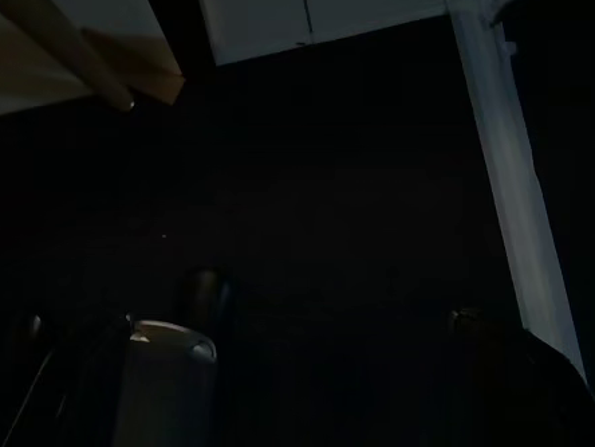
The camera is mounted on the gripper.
distance pixel (487, 239) and pixel (208, 222)
(Unit: cm) A rough figure will do. Number only.
34
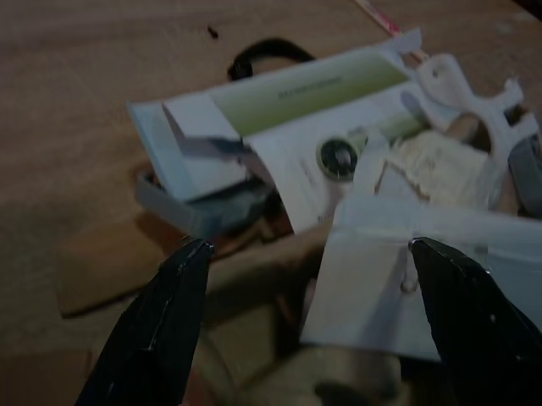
distance pixel (229, 244) and pixel (387, 222)
(Unit: cm) A rough figure will do. Number only.
10
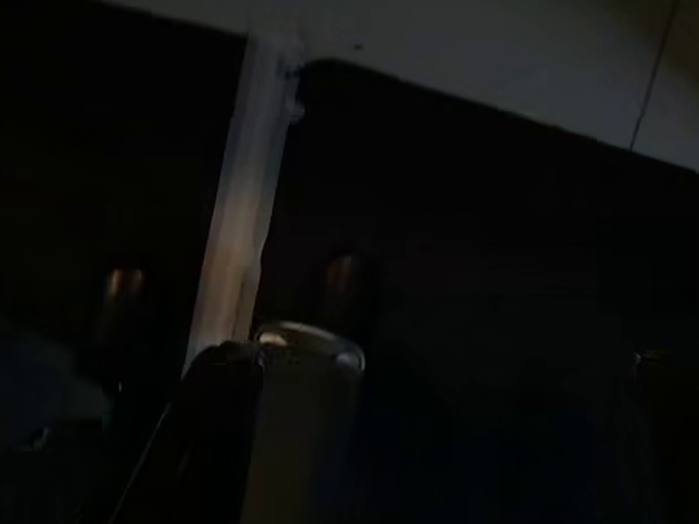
distance pixel (562, 149) and pixel (376, 3)
(Unit: cm) A rough figure will do. Number only.
24
